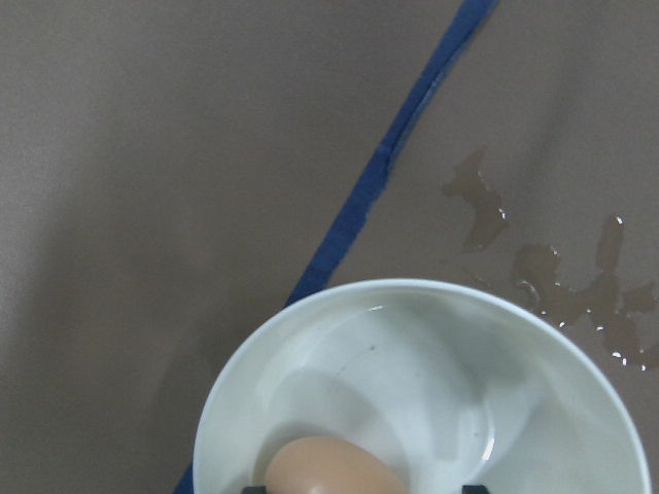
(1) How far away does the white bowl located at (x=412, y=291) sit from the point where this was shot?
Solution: 16.3 cm.
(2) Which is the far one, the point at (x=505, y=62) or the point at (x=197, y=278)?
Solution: The point at (x=197, y=278).
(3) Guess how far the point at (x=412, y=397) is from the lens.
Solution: 17.1 cm.
